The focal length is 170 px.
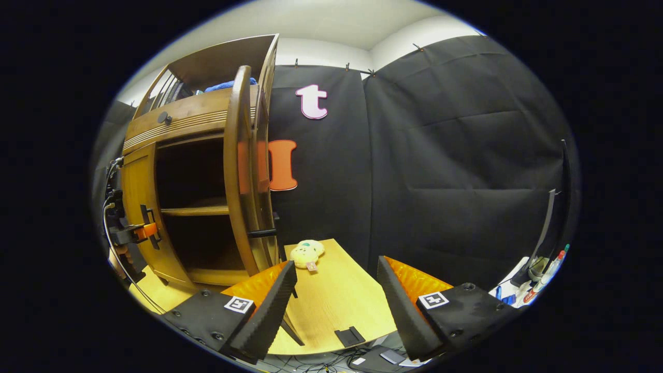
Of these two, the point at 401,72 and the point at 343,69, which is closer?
the point at 401,72

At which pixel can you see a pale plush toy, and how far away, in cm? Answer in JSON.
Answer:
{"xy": [306, 252], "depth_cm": 75.0}

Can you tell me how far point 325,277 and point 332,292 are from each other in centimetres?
12.0

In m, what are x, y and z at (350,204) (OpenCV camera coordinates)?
(0.124, 0.113, 1.134)

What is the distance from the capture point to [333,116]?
3.398 feet

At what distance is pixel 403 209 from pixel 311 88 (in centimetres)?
110.2

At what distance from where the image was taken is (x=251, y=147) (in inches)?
14.65

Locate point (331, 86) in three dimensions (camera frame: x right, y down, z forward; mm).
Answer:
(-13, -872, 1003)

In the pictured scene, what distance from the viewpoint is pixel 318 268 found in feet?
2.342

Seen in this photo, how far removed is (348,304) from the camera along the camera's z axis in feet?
1.431

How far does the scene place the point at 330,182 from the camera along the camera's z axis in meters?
1.082

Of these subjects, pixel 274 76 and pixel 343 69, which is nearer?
pixel 274 76

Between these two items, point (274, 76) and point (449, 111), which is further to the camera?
point (274, 76)

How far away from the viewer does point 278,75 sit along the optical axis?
853 mm

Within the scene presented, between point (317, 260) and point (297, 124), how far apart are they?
0.915 m

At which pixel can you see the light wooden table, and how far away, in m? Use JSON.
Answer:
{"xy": [336, 305], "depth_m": 0.431}

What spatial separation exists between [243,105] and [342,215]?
3.442 feet

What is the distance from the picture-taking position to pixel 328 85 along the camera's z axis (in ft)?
3.268

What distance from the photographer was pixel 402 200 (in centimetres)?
94.1
